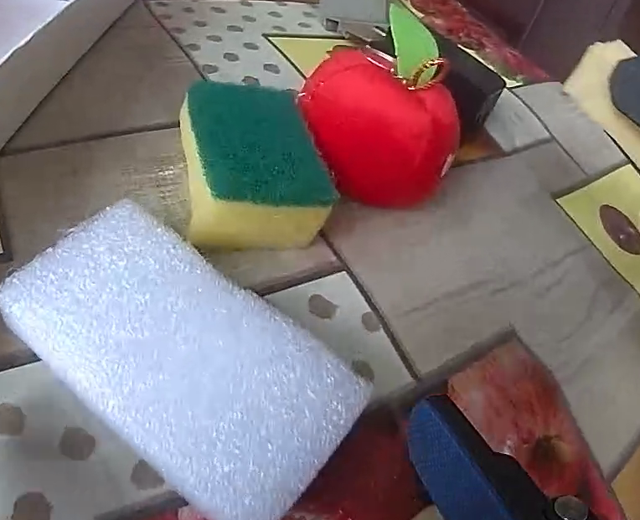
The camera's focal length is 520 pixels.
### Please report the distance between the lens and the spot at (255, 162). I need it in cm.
Roughly 15.5 cm from the viewpoint.

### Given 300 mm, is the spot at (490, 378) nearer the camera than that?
Yep.

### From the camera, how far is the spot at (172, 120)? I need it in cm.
Roughly 19.8 cm from the viewpoint.

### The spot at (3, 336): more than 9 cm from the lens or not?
Yep.

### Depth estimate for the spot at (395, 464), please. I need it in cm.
Around 13.8 cm.

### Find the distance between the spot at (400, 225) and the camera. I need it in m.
0.204 m from the camera.

